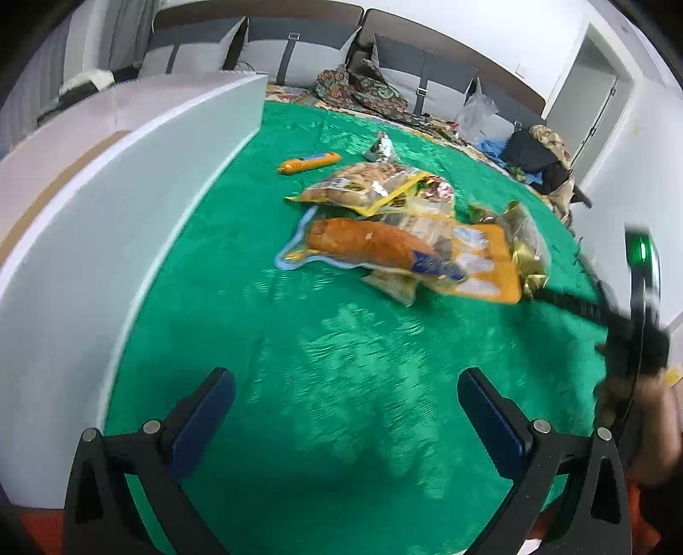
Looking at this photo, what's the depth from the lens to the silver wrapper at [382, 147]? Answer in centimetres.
Maybe 32.5 cm.
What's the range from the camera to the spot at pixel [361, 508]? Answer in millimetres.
The camera is 106 mm from the spot at pixel [361, 508].
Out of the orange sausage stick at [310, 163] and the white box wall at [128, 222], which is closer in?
Closer: the white box wall
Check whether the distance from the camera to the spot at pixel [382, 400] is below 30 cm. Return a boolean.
true
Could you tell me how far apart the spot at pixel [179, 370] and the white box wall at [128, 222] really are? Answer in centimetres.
approx 9.2 cm
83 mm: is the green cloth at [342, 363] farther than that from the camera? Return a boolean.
true
